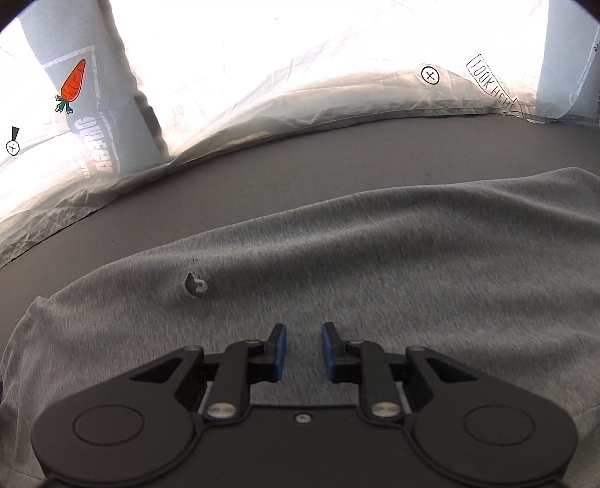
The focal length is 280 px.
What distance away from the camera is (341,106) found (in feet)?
0.90

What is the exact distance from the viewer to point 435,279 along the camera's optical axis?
15.9 cm

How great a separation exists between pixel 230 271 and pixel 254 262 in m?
0.02

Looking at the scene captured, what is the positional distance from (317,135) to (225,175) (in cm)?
12.2

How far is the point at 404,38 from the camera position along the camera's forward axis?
219 millimetres

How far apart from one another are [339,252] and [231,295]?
0.07 metres

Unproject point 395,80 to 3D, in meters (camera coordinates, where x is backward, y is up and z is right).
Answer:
(-0.261, 0.208, 0.101)

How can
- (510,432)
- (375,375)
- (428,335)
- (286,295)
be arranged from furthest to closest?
(286,295) → (428,335) → (375,375) → (510,432)

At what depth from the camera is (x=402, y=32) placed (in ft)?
0.70

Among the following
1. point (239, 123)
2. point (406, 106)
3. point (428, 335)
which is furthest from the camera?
point (406, 106)

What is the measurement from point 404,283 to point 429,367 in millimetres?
91

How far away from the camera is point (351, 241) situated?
0.557 feet

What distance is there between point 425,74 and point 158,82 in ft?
0.97

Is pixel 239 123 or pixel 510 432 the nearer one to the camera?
pixel 510 432

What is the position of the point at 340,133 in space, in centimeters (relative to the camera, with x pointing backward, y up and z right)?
(-32.5, 16.2, 4.2)

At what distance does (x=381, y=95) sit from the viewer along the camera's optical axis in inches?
10.86

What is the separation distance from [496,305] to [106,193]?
406 mm

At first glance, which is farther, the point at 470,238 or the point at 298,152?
the point at 298,152

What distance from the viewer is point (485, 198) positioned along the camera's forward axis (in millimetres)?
173

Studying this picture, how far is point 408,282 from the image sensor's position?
16.0cm

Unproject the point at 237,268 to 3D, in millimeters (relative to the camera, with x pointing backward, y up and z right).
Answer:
(-169, -4, -43)

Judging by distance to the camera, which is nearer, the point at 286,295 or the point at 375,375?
the point at 375,375

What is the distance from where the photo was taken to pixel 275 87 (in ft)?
0.77
